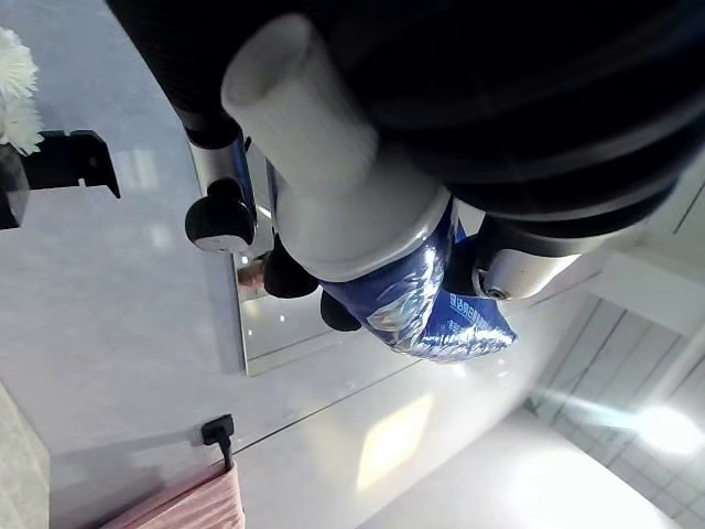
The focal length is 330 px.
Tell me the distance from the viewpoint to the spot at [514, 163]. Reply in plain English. Its depth is about 51 millimetres.
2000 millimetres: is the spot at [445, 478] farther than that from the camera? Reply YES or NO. NO
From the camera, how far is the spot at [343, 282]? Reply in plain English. 81 millimetres from the camera.
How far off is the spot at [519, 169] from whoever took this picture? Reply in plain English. Roughly 51 millimetres.
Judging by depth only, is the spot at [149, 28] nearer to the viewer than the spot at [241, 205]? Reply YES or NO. YES
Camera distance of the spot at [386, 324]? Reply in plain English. Approximately 97 millimetres.
